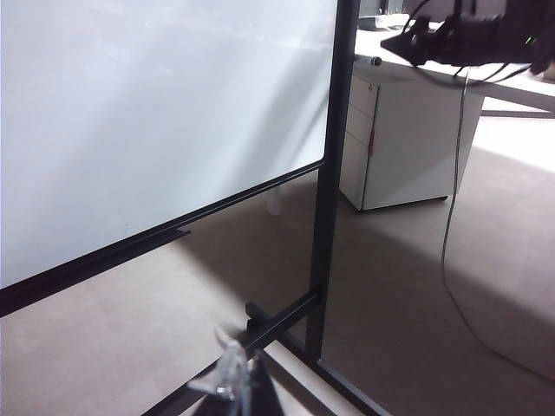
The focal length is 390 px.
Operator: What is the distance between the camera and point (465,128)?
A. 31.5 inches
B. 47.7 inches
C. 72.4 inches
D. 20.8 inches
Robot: C
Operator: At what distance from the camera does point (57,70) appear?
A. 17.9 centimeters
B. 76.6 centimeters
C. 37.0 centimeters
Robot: C
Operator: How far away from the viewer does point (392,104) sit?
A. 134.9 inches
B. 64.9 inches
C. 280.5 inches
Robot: B
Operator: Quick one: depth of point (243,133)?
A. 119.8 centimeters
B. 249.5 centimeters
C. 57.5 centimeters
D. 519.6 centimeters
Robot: C
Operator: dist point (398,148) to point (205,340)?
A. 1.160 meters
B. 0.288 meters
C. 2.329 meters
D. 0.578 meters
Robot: A
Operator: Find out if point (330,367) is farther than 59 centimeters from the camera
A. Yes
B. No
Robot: A
